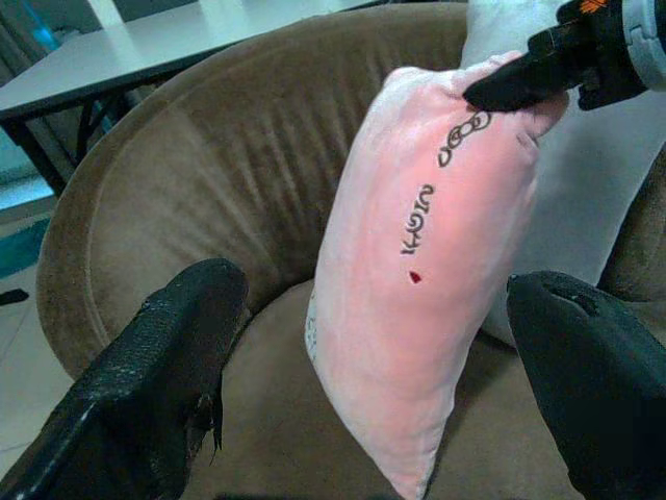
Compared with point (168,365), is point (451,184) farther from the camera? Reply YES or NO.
YES

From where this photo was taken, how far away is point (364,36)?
around 0.640m

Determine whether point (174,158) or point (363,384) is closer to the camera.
point (363,384)

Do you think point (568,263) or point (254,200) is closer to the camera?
point (568,263)

